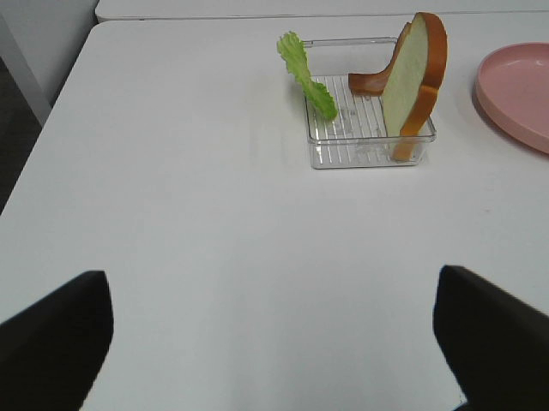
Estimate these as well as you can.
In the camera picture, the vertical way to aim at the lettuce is up.
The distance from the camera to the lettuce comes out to 50.6 centimetres.
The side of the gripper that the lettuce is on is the right.
